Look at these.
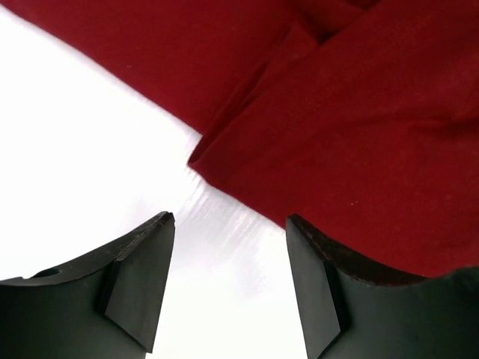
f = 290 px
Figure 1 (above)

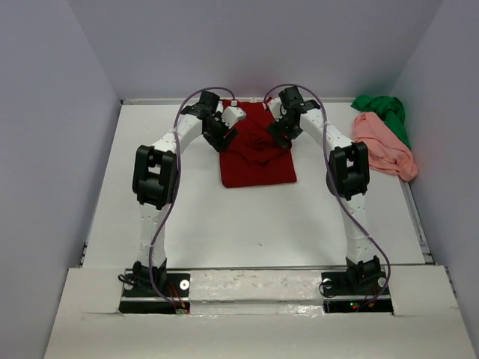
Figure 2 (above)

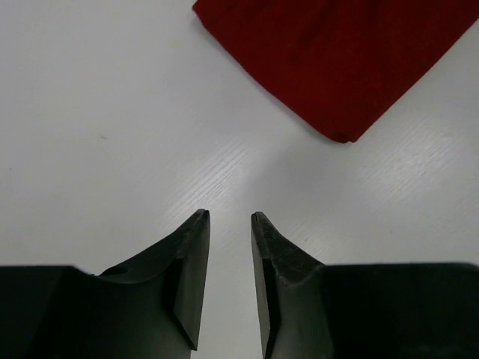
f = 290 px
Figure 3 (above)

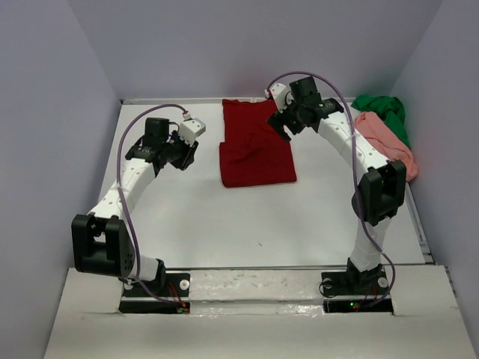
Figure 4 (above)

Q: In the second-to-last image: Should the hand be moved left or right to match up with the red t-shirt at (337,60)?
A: My answer: right.
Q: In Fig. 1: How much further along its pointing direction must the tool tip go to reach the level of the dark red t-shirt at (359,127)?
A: Something like 1.9 inches.
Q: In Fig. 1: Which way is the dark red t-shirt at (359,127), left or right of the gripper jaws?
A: My answer: right.
